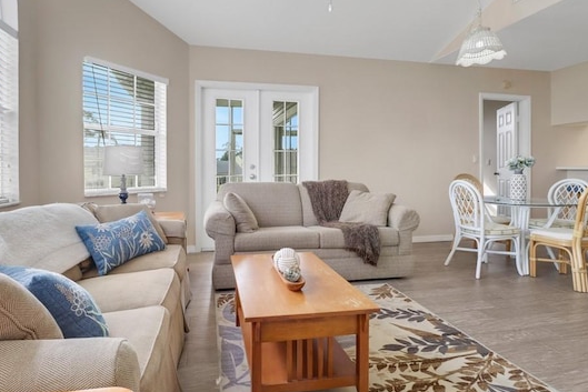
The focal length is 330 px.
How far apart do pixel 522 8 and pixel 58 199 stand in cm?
502

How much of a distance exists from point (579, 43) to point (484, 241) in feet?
10.2

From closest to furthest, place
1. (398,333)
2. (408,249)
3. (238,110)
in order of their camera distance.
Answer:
(398,333), (408,249), (238,110)

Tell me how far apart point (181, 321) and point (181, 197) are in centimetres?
250

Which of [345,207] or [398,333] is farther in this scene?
[345,207]

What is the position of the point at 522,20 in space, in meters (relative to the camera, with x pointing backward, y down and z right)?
(-3.79, -1.93, 2.49)

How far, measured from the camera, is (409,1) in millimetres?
3826

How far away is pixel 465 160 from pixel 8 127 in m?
5.52

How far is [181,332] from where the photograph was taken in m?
1.85

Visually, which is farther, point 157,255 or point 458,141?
point 458,141

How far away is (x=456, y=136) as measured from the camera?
5.19m

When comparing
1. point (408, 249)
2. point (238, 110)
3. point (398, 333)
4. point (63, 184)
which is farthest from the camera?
point (238, 110)

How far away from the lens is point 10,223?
1.51 m

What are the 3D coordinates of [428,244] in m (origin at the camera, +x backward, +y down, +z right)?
(-4.88, 0.69, 1.90)

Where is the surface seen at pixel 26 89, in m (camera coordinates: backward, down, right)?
(-2.32, -0.79, -1.99)

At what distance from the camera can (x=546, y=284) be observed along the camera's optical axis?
316cm

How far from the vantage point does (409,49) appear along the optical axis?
467 cm

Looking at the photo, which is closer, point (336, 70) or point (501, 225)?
point (501, 225)

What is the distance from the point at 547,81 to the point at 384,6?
135 inches

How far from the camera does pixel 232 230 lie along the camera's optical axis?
293 centimetres

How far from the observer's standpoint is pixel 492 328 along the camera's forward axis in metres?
2.26

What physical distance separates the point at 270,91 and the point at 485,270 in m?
3.31

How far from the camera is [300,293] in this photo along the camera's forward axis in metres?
1.58
